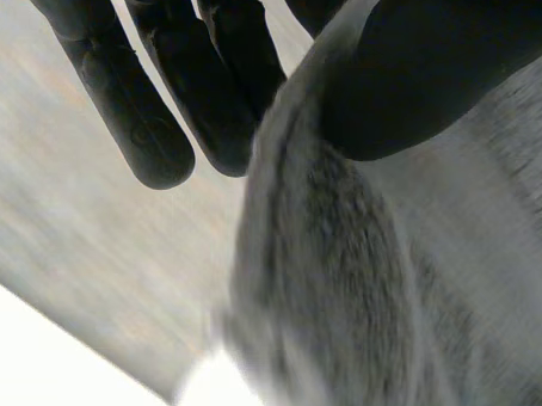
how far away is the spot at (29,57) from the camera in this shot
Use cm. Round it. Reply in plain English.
Relative to the camera, the spot at (29,57) sits at a depth of 63 centimetres.
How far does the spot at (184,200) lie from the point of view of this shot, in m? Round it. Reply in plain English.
Seen from the camera, the spot at (184,200) lies at a depth of 0.72 metres.
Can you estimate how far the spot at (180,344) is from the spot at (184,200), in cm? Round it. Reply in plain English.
Straight-line distance, the spot at (184,200) to the spot at (180,344): 24 centimetres.
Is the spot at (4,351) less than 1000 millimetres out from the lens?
Yes.
